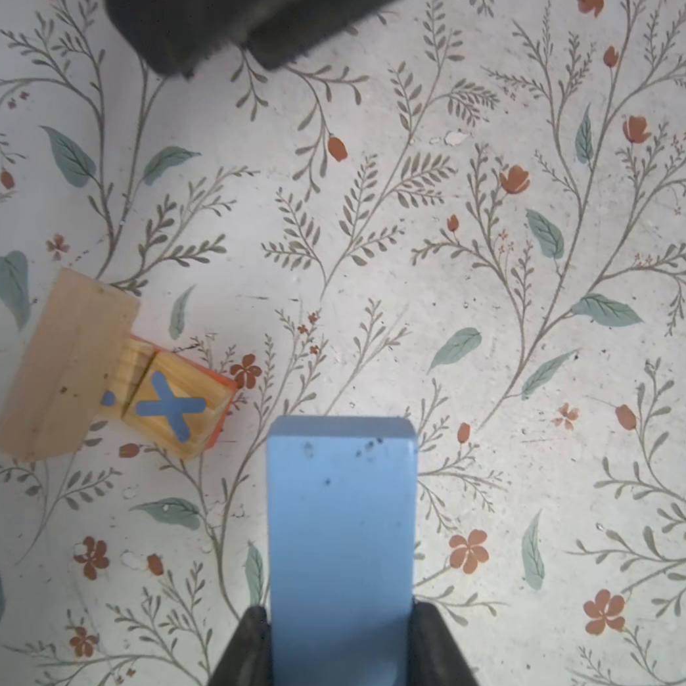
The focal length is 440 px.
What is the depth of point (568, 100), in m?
0.195
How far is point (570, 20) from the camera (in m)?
0.196
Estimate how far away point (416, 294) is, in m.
0.197
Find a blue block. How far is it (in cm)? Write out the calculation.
Pixel: (340, 462)
Edges: (270, 571), (412, 573)
Size in pixels = √((412 - 270)² + (573 - 571)²) = 142 px
Actual size ≈ 2.7 cm
Depth = focal length · actual size / size in pixels = 440 · 2.7 / 142 = 8.4 cm
